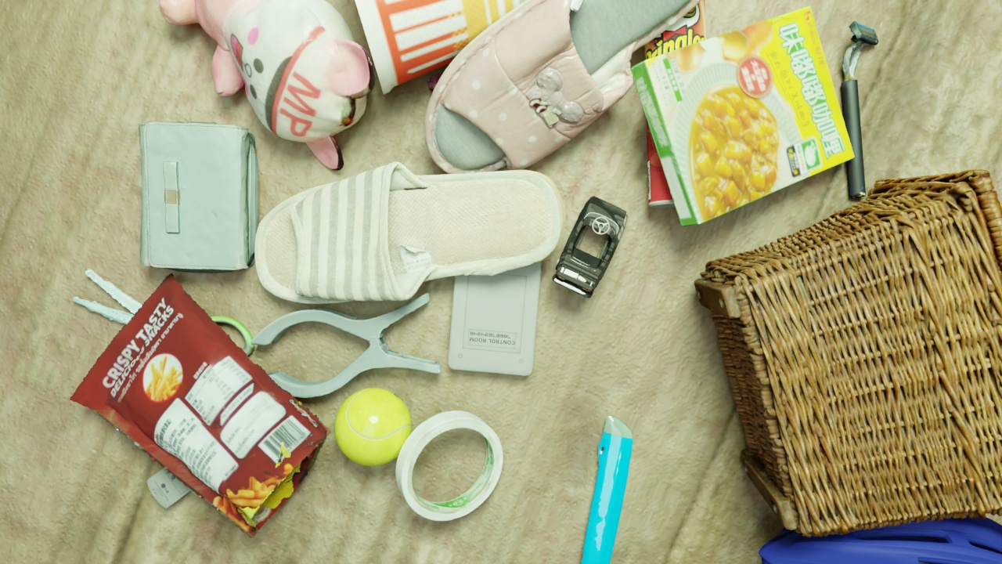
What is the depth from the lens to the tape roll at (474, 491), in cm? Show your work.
Opposite edges: (449, 411), (449, 520)
Actual size across the view ≈ 9.3 cm
Size in the image = 520 - 411 = 109 px
Focal length ≈ 720 px
Distance = focal length * actual size / size in the image = 720 * 9.3 / 109 = 61.4 cm
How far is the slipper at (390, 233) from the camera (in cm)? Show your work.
Opposite edges: (255, 239), (562, 224)
Actual size across the view ≈ 25.8 cm
Size in the image = sqrt((562 - 255)^2 + (239 - 224)^2) = 307 px
Distance = focal length * actual size / size in the image = 720 * 25.8 / 307 = 60.5 cm
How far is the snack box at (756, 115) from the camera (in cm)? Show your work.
Opposite edges: (655, 146), (834, 87)
Actual size across the view ≈ 15.1 cm
Size in the image = sqrt((834 - 655)^2 + (146 - 87)^2) = 188 px
Distance = focal length * actual size / size in the image = 720 * 15.1 / 188 = 57.8 cm
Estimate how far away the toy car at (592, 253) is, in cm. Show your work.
Opposite edges: (611, 203), (570, 290)
Actual size across the view ≈ 8.0 cm
Size in the image = sqrt((611 - 570)^2 + (290 - 203)^2) = 96 px
Distance = focal length * actual size / size in the image = 720 * 8.0 / 96 = 60.0 cm
